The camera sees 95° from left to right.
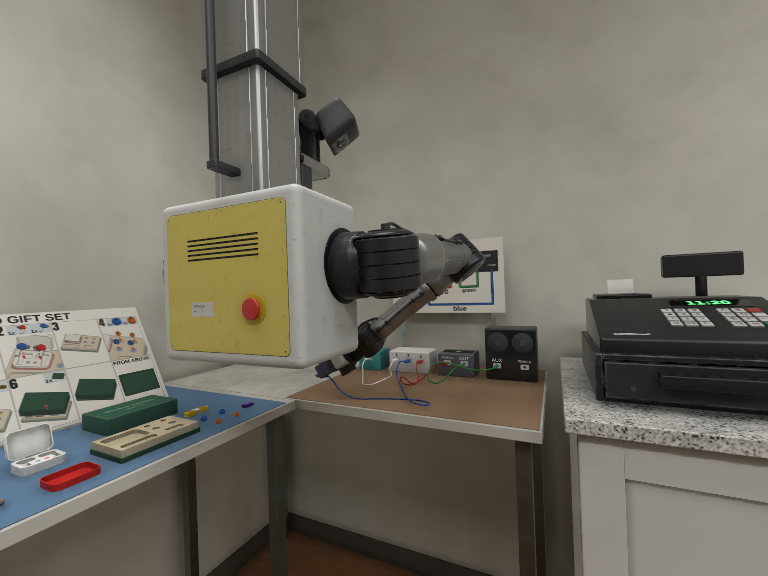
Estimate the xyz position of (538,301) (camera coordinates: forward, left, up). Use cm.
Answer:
(122.2, -53.6, -4.7)

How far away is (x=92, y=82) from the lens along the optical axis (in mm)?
1062

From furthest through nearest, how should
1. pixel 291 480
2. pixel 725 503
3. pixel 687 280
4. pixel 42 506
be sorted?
pixel 291 480
pixel 687 280
pixel 725 503
pixel 42 506

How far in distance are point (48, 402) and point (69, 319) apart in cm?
22.6

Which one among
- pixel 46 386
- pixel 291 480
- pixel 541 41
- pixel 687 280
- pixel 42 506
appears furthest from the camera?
pixel 291 480

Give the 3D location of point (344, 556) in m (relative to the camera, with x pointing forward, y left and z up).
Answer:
(1.521, 0.170, -1.159)

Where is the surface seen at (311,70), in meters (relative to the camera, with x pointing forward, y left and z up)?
(1.632, 0.336, 1.007)

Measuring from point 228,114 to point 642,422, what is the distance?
34.88 inches

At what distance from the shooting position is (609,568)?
630 mm

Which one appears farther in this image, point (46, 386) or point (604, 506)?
point (46, 386)

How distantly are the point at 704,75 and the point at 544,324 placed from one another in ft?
2.807

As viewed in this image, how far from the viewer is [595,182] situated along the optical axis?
114.5 cm

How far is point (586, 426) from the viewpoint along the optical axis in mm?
626

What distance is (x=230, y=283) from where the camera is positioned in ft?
1.818

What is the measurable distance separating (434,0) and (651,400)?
154.1 cm

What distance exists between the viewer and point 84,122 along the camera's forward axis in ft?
3.412

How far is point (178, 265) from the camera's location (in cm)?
60.4

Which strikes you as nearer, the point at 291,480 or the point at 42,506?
the point at 42,506

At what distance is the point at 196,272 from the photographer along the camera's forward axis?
1.921 ft

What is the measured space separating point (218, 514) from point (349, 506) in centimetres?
53.5

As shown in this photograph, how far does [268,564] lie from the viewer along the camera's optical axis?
1.491 m

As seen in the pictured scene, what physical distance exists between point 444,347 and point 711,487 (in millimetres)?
859

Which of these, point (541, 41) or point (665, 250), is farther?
point (541, 41)
